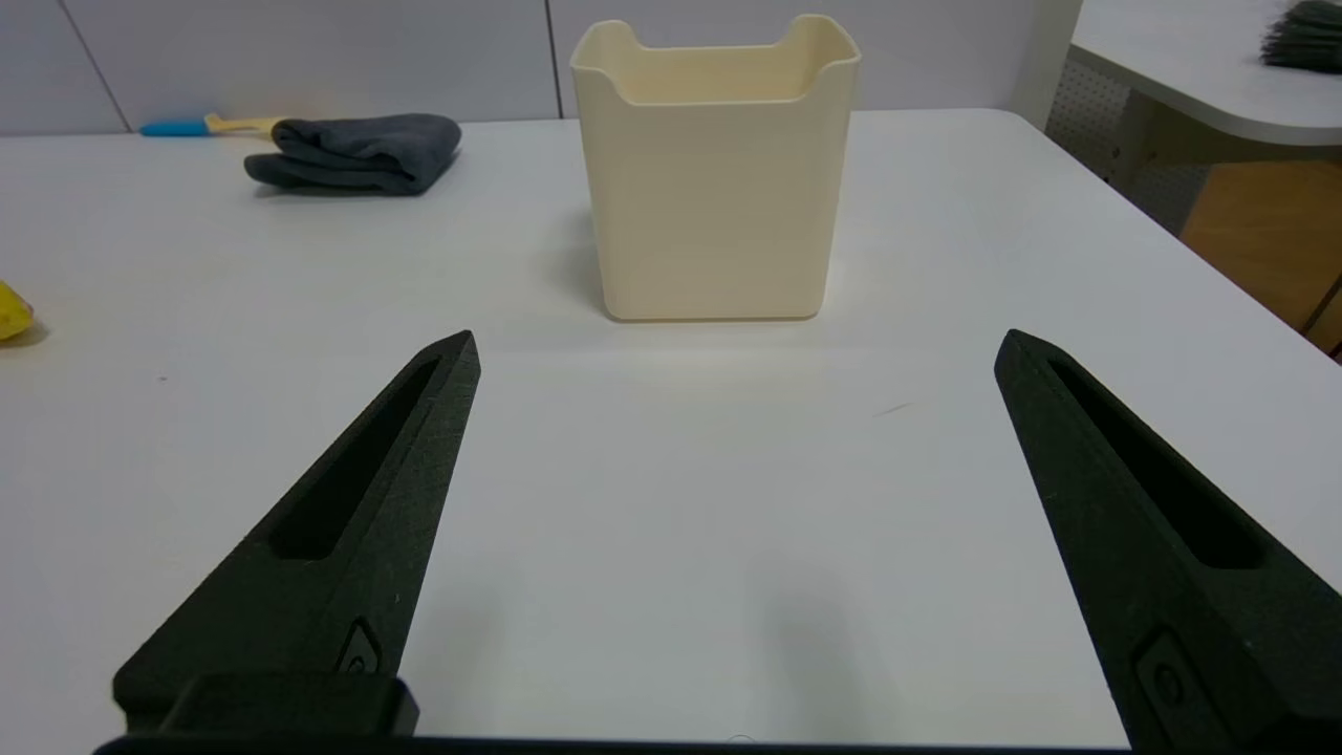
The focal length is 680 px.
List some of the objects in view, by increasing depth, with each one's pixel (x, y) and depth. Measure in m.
1. cream plastic bin: [714, 173]; 0.287 m
2. yellow object: [16, 316]; 0.339 m
3. dark gray cloth: [403, 154]; 0.473 m
4. blue and yellow brush: [212, 124]; 0.619 m

